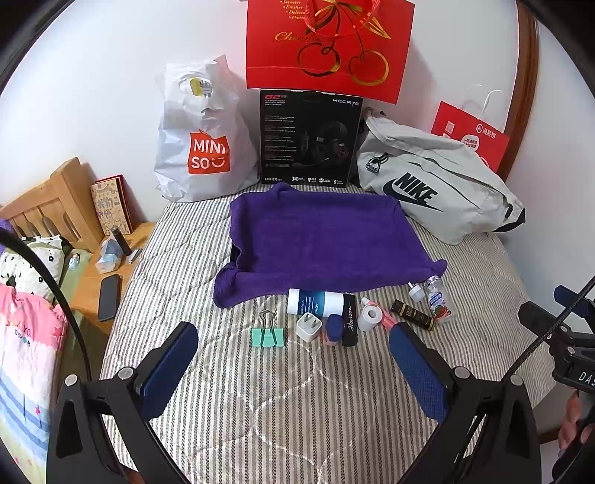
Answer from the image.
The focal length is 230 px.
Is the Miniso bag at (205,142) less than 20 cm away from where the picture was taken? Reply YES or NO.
NO
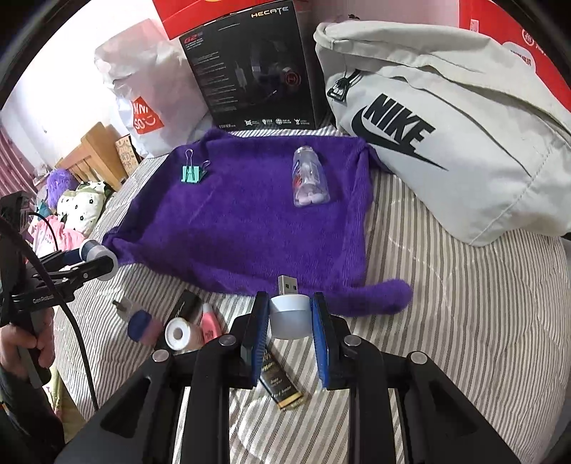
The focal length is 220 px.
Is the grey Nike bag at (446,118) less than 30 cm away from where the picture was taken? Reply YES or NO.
YES
